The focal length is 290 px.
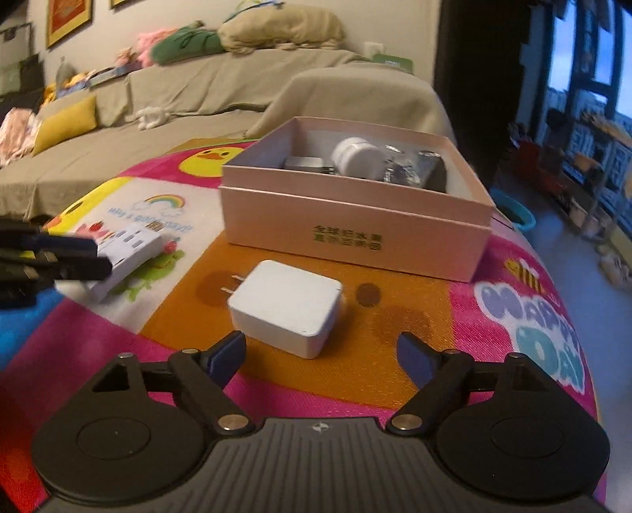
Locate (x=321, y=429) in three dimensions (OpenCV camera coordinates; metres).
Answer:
(0.000, 0.034, 0.055)

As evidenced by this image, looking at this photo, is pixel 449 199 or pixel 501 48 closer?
pixel 449 199

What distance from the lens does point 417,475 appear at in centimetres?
4.1

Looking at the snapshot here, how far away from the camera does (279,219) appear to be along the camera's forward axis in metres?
0.208

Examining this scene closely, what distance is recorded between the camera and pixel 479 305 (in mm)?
191

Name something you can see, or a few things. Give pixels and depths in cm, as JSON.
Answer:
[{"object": "adapter", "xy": [130, 253], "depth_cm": 19.3}, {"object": "pink open cardboard box", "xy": [356, 241], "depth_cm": 20.6}, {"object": "beige-covered sofa", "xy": [221, 99], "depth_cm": 100.8}, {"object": "white round plug", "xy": [356, 158], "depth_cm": 28.8}, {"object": "white cube-shaped plug charger", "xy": [286, 310], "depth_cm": 15.4}]

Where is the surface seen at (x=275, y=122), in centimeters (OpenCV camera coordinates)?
(-7.9, -25.7, 47.7)

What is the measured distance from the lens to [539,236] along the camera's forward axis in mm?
1369

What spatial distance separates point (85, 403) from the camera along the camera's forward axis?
4.9cm

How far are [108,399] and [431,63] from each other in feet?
2.862

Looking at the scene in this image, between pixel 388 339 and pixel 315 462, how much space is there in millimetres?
131

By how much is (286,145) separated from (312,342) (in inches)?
10.01

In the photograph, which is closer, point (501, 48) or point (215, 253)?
point (215, 253)

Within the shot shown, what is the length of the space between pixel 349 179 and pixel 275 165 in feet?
0.479

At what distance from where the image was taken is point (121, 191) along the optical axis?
0.309m

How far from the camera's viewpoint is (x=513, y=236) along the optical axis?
11.08 inches

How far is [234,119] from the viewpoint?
88.7 cm

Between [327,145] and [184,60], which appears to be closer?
[327,145]
